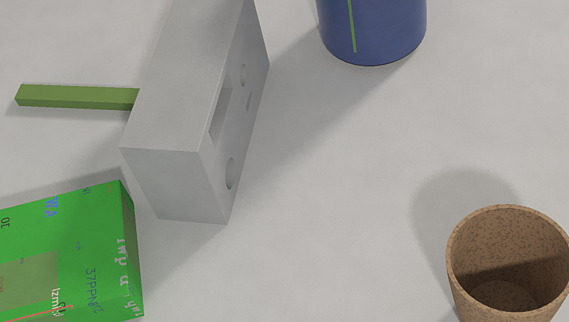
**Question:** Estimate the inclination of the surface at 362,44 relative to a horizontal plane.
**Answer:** Around 90 deg

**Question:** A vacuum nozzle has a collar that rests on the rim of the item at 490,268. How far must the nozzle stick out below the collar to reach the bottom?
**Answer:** Around 2.2 inches

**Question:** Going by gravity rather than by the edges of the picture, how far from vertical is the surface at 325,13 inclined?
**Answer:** Around 0 deg

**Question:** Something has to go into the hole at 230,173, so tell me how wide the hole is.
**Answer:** Around 0.7 inches

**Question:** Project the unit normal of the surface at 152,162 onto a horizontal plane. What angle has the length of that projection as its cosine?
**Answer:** Around 0 deg

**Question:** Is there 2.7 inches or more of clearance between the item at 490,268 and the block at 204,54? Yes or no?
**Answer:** Yes

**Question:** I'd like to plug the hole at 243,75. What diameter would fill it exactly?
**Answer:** Around 0.5 inches

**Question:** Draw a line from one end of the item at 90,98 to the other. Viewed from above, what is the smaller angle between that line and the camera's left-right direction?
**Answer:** Around 10 deg

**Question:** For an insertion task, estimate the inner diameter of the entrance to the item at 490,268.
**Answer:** Around 1.9 inches

